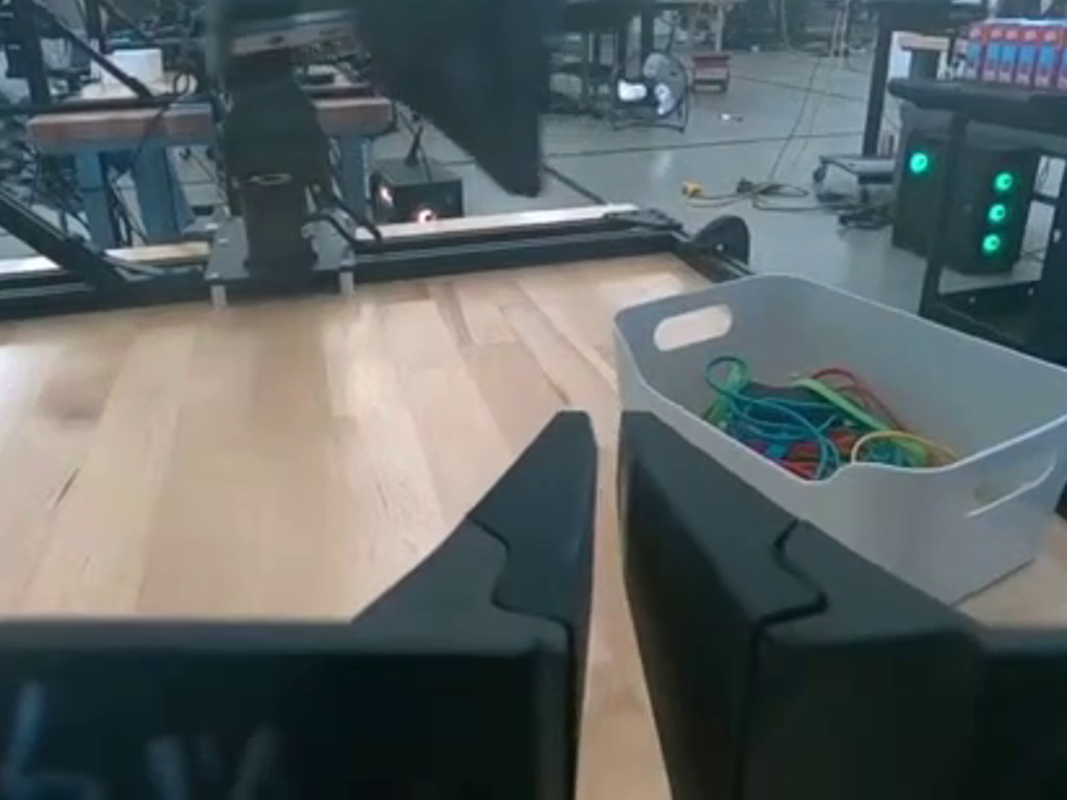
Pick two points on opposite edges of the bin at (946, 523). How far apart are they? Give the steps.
Real span ≈ 21.6 cm
Edges: (616, 319), (1055, 506)
Span in the image = sqrt((1055 - 616)^2 + (506 - 319)^2) = 477 px
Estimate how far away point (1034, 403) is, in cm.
38.3
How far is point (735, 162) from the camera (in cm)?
383.8
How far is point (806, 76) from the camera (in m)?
4.258
